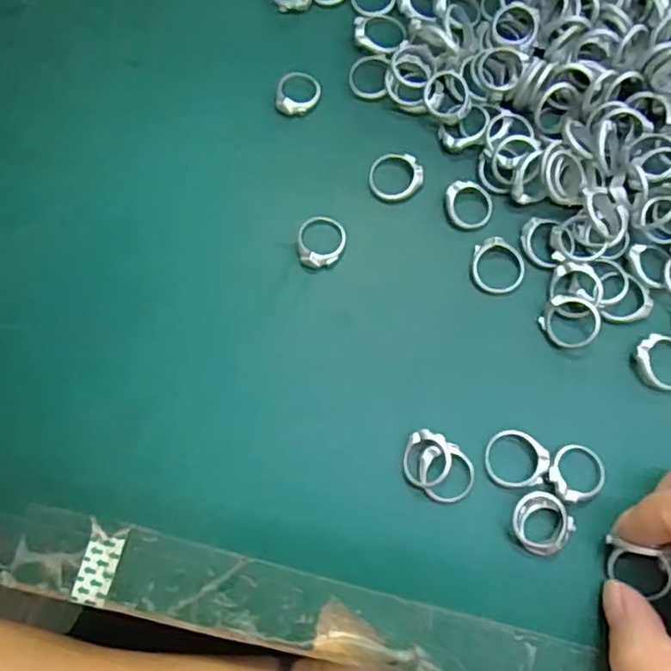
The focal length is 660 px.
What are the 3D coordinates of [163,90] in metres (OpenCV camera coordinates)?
(-0.074, -0.106, 0.286)

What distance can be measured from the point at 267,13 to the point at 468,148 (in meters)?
0.11

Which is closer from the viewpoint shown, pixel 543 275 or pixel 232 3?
pixel 543 275

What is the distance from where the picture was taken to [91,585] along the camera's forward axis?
23.9 cm

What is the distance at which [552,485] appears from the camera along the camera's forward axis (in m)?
0.24

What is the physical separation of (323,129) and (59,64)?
118 mm

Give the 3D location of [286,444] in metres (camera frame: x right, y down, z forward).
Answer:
(-0.019, 0.041, 0.253)

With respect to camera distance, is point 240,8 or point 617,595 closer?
point 617,595

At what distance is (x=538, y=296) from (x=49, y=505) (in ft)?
0.67

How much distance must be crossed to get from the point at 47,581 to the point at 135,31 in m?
0.23

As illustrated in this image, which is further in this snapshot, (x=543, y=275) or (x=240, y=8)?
(x=240, y=8)

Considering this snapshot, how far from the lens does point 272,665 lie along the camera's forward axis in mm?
257

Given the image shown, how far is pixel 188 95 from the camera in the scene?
28.6 cm

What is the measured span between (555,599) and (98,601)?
0.16 meters

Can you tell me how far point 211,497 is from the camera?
0.25 metres

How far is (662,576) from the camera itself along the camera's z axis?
23.2cm

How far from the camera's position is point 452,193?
27.1 centimetres

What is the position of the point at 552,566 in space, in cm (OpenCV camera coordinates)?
(7.8, 8.3, 24.0)

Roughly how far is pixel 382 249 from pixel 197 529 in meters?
0.13

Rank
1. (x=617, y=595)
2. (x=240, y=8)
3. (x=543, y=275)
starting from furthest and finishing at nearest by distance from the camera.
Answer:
(x=240, y=8)
(x=543, y=275)
(x=617, y=595)

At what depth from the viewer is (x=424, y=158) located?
282 mm

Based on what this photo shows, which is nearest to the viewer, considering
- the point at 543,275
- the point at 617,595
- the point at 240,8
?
the point at 617,595

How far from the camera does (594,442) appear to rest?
250mm
